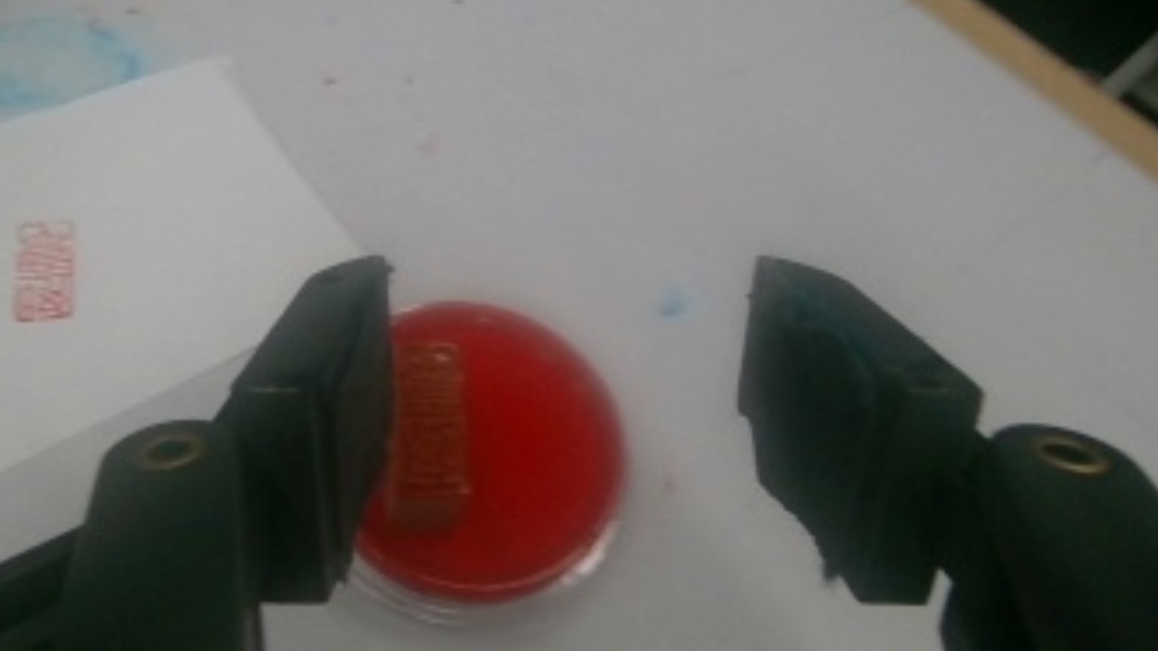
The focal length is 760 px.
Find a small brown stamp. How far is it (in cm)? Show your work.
Pixel: (428, 439)
Opposite edges: (428, 344), (428, 530)
Size in the image = 530 - 344 = 186 px
Actual size ~ 4.0 cm
Depth = focal length * actual size / size in the image = 760 * 4.0 / 186 = 16.3 cm
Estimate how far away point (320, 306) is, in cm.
8.9
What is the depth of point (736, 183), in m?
0.281
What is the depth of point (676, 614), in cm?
18.4
